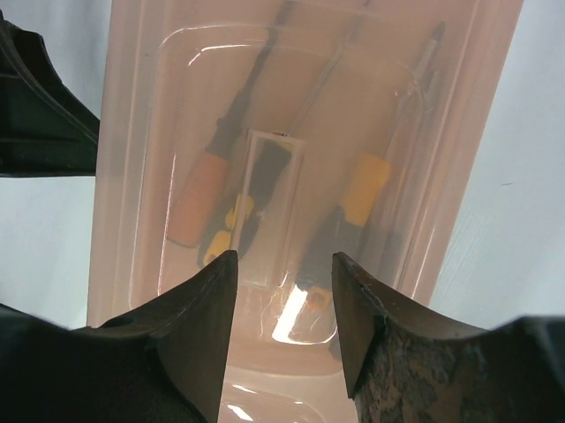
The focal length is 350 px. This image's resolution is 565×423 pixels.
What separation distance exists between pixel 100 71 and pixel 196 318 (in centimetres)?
39.6

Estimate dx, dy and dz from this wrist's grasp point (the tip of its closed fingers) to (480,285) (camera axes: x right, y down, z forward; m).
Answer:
(0.220, 0.060, 0.236)

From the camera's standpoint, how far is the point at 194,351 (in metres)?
0.081

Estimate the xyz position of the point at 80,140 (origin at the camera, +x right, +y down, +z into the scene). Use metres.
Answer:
(-0.145, -0.053, 0.242)

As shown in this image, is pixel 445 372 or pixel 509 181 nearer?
pixel 445 372

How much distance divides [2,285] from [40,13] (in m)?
0.340

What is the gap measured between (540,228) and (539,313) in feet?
0.323

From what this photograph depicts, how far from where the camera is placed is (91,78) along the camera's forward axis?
38.3 cm

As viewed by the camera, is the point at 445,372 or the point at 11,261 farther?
the point at 11,261

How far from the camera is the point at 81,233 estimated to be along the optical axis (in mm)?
423

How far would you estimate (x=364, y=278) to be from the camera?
0.107 m

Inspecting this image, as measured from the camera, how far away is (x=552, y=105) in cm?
34.2

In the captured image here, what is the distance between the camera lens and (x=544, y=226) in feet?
1.198

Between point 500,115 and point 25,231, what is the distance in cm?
56.7

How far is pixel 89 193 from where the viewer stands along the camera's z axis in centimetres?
41.2

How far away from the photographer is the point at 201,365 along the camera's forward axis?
0.287 ft

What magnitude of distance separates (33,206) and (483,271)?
21.20 inches

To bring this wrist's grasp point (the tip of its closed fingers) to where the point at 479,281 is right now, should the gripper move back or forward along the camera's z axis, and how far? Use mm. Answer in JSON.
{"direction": "forward", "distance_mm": 235}

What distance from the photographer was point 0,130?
8.63 inches

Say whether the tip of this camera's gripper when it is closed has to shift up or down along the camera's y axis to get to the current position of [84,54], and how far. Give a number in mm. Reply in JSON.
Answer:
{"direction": "up", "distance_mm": 198}

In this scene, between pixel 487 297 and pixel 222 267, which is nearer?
pixel 222 267

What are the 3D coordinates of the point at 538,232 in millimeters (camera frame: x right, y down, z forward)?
(271, 18, 367)

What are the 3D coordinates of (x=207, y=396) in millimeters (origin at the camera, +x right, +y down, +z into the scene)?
(-21, 49, 94)

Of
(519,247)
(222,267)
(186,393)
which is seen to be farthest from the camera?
(519,247)

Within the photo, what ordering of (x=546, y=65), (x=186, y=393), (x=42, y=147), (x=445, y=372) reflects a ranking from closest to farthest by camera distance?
(x=445, y=372), (x=186, y=393), (x=42, y=147), (x=546, y=65)

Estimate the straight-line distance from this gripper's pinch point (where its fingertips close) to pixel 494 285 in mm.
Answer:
337

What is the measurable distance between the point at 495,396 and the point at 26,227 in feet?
1.722
